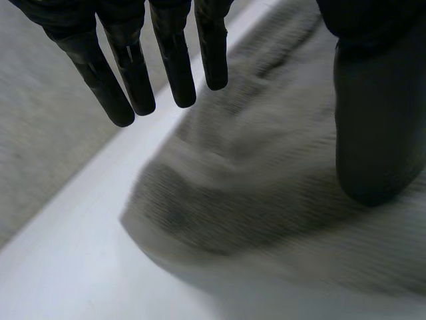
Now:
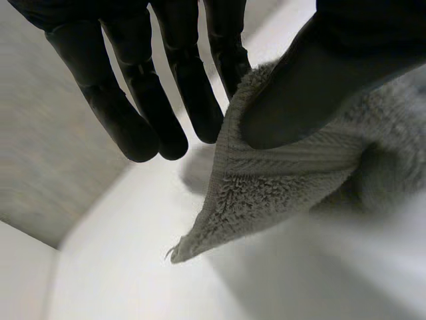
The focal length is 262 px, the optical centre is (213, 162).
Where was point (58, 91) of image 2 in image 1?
out of view
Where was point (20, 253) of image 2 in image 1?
out of view
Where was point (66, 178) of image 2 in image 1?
out of view
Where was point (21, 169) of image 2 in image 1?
out of view
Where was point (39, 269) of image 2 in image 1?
out of view
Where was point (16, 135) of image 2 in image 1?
out of view
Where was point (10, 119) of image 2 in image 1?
out of view
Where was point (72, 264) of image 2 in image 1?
out of view
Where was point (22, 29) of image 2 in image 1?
out of view
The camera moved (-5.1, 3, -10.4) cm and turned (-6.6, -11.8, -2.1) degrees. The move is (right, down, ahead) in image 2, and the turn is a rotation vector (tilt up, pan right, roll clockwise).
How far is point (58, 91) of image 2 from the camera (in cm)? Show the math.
Match in image 1: out of view, so can't triangulate
Depth by eye ≈ 56.8 cm
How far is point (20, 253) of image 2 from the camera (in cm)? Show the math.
Match in image 1: out of view, so can't triangulate
Depth by eye ≈ 54.1 cm
